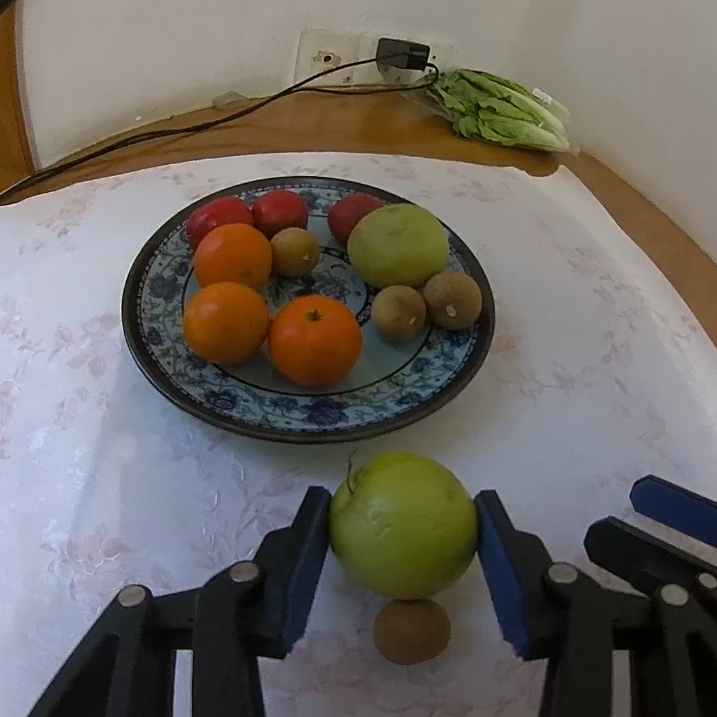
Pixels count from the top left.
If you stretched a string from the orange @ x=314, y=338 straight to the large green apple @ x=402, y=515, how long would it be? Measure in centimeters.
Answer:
Approx. 6.9 cm
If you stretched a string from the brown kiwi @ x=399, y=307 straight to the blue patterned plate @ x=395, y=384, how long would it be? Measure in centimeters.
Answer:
Approx. 3.3 cm
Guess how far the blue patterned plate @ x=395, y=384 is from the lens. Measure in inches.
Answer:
Approx. 6.3 in
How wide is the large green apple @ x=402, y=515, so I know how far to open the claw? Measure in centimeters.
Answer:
Approx. 4.0 cm
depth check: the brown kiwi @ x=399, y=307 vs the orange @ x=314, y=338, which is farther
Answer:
The brown kiwi
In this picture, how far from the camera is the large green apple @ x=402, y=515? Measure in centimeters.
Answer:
Approx. 9.6 cm
